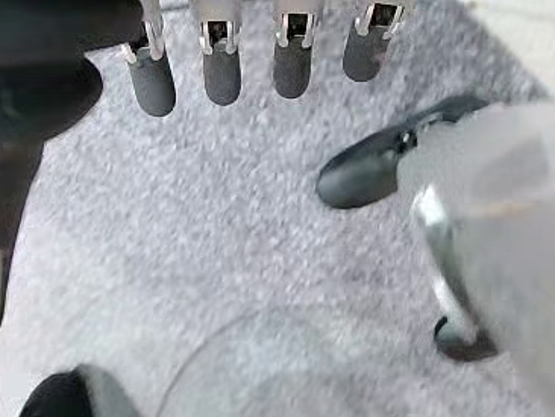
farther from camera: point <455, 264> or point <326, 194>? point <326, 194>
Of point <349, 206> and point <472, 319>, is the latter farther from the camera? no
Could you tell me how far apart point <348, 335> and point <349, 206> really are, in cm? 17.8
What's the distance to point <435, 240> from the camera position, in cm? 25.4
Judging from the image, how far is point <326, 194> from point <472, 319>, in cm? 36.8
